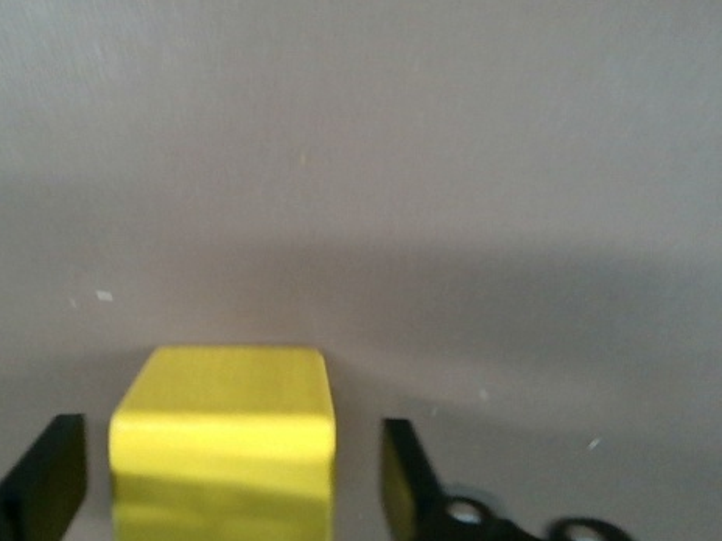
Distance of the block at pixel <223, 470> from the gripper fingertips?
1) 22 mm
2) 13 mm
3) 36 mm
3)
